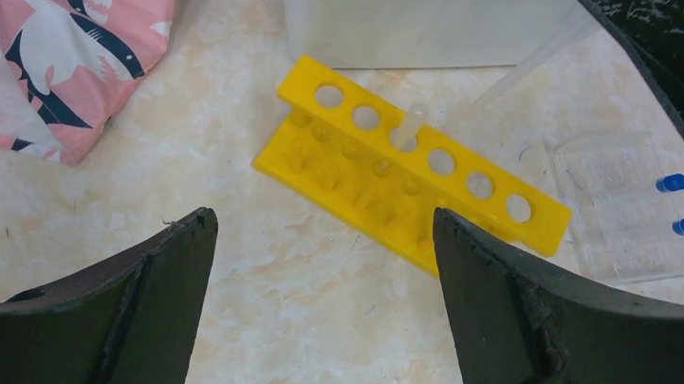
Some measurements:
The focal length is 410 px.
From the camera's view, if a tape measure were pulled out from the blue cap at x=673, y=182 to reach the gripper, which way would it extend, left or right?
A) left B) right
A) left
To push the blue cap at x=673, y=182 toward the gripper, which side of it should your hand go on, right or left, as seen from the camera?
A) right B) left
A) right
